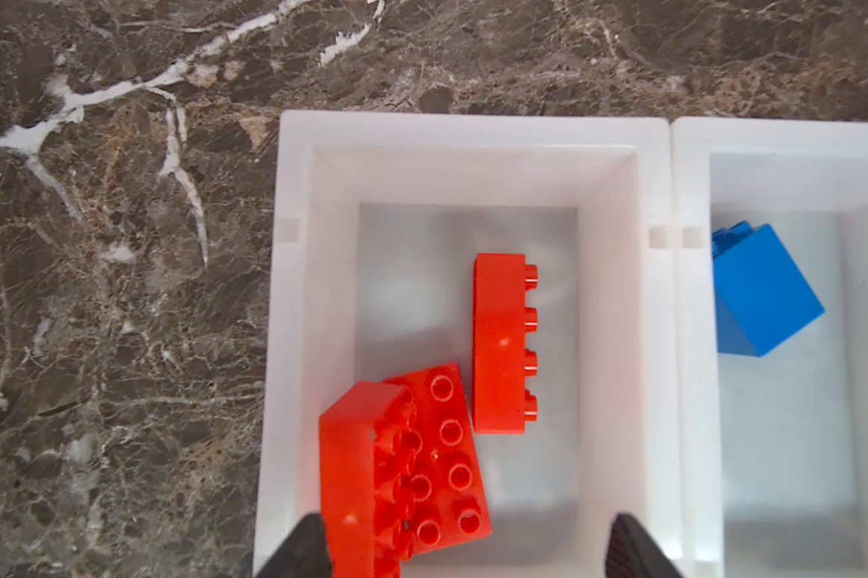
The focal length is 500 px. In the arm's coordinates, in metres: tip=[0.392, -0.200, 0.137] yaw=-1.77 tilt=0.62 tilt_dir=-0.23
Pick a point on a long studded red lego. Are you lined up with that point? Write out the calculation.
Long studded red lego: pixel (506, 408)
Going straight down, the gripper lands at: (456, 438)
Error right in the picture ~ 0.019 m
Error up in the picture ~ 0.012 m
Picture right, in the arm's axes = (cos(yaw), sin(yaw)) = (cos(-1.77), sin(-1.77)) = (-0.198, -0.980)
Picture up, in the arm's axes = (-sin(yaw), cos(yaw)) = (0.980, -0.198)
Move = error right * picture right + error up * picture up = 0.019 * (-0.198, -0.980) + 0.012 * (0.980, -0.198) = (0.008, -0.021) m
Target = tip + move = (0.392, -0.200) + (0.008, -0.021) = (0.400, -0.221) m
Length of the move = sqrt(0.008**2 + (-0.021)**2) = 0.022 m
Lined up (within 0.02 m)? 0.022 >= 0.02, so no
